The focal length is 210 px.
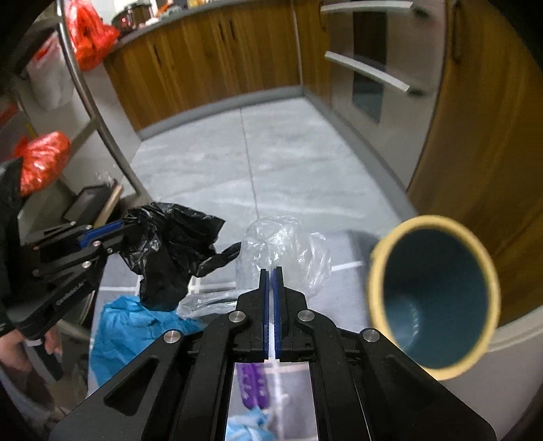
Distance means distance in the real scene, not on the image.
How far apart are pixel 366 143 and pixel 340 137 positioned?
0.251 meters

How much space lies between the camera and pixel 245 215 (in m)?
0.680

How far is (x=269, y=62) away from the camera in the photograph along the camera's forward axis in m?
1.000

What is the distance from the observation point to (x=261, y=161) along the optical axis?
2.762 ft

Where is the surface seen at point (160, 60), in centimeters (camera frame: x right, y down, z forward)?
(-67.2, -97.7, 82.2)

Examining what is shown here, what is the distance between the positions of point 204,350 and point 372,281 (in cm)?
23.8

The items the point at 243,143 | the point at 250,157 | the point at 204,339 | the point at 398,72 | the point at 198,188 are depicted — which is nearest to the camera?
the point at 204,339

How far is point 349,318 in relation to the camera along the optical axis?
0.804ft

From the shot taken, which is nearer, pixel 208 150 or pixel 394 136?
pixel 394 136

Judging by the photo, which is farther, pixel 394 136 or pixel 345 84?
pixel 345 84

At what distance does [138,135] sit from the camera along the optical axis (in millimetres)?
1192

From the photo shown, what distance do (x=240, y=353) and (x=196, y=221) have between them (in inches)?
4.93

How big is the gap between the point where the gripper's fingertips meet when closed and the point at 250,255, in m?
0.024

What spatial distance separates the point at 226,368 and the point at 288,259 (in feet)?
0.277

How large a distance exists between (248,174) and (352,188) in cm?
39.8

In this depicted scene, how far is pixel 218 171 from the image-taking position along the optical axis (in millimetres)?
843

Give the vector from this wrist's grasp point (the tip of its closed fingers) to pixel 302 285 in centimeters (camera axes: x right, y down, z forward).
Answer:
(1.8, 0.4, 0.2)

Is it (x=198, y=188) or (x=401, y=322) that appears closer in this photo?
(x=401, y=322)

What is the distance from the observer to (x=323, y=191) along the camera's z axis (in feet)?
2.295

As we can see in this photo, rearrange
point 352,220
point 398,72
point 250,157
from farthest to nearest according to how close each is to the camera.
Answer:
point 250,157 → point 352,220 → point 398,72

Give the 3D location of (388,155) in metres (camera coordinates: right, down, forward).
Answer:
(0.357, -0.211, 0.548)

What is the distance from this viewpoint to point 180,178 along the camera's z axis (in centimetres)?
86.4

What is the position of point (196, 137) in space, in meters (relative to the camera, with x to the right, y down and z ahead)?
(-0.444, -0.504, 1.085)

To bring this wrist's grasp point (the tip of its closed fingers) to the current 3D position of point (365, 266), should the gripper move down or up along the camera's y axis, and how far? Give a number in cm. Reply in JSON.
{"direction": "down", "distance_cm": 2.6}

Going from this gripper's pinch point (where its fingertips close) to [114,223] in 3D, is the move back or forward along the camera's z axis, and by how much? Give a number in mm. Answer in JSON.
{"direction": "forward", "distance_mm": 19}

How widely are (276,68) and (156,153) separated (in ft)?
2.984

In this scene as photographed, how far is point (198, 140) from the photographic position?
41.26 inches
